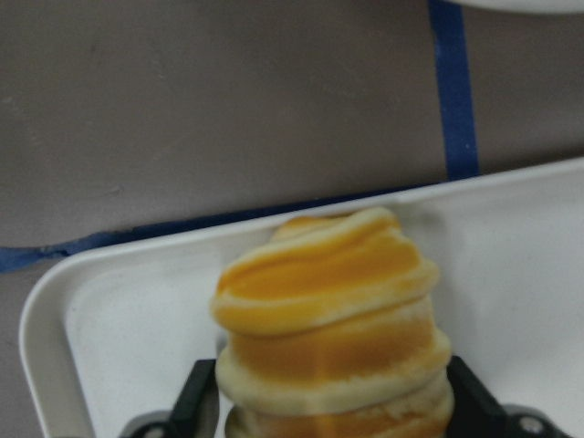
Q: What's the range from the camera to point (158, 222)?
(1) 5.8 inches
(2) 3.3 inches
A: (1) 5.8 inches
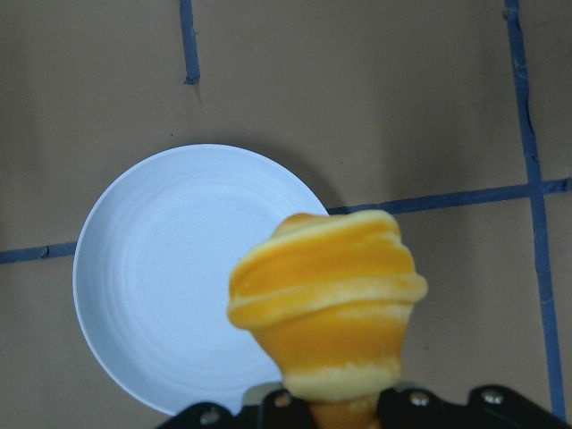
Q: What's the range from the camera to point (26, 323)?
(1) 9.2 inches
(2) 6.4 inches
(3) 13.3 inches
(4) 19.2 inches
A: (3) 13.3 inches
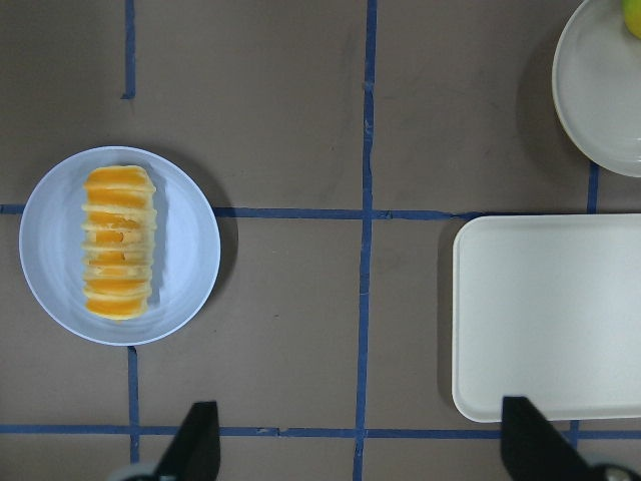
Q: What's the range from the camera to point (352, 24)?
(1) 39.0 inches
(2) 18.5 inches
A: (2) 18.5 inches
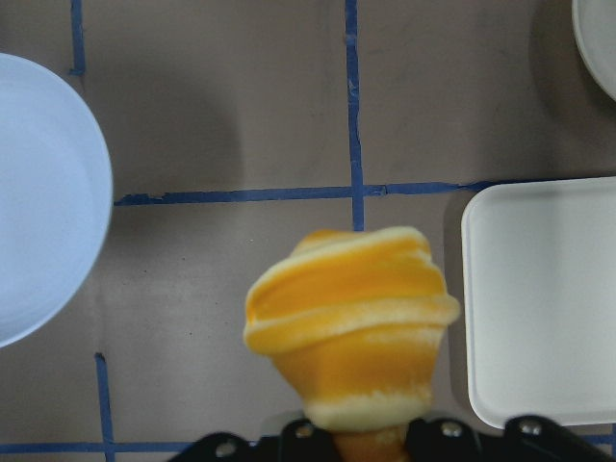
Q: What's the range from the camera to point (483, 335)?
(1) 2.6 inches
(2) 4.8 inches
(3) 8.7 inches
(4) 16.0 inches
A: (4) 16.0 inches
